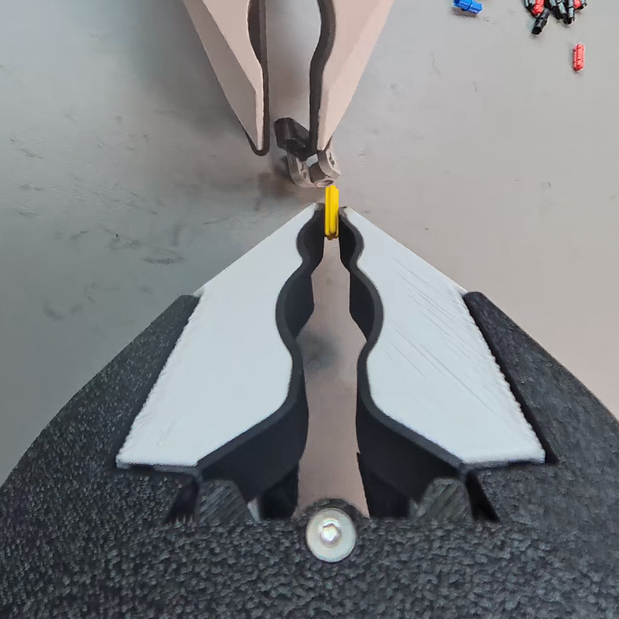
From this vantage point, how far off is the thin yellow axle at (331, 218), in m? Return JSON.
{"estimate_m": 0.135}
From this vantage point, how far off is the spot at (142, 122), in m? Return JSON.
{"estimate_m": 0.149}
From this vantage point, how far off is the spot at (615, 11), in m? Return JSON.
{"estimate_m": 0.233}
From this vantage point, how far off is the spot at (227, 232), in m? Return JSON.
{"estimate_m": 0.153}
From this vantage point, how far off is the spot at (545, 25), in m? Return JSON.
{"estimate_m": 0.214}
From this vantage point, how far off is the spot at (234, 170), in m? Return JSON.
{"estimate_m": 0.156}
